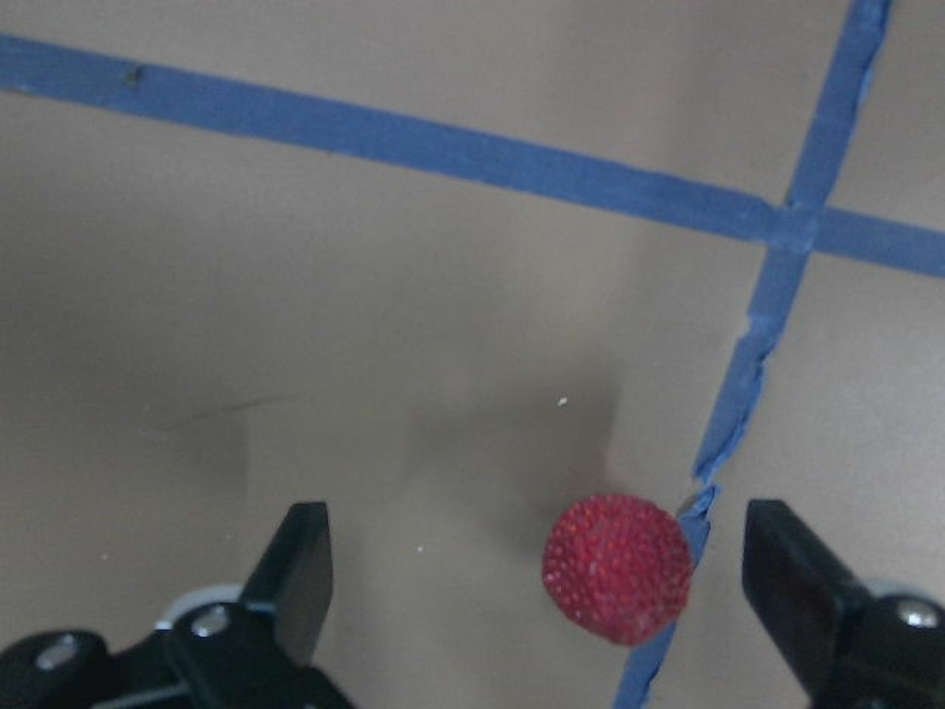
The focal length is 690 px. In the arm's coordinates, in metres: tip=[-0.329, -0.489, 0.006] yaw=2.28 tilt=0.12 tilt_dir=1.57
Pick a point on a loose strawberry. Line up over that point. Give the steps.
Loose strawberry: pixel (619, 567)
Where the gripper would land: (533, 519)
Gap right in the image: about 0.015 m
Gap up in the image: about -0.002 m
Image right, in the arm's axes = (cos(yaw), sin(yaw)) = (cos(2.28), sin(2.28)) = (-0.651, 0.759)
Image up, in the arm's axes = (-sin(yaw), cos(yaw)) = (-0.759, -0.651)
Move = gap right * image right + gap up * image up = 0.015 * (-0.651, 0.759) + (-0.002) * (-0.759, -0.651) = (-0.008, 0.013) m
Goal = tip + move = (-0.329, -0.489) + (-0.008, 0.013) = (-0.337, -0.476) m
Distance to move = sqrt((-0.008)^2 + 0.013^2) = 0.015 m
Lined up before moving (within 0.02 m)? 0.015 < 0.02, so yes
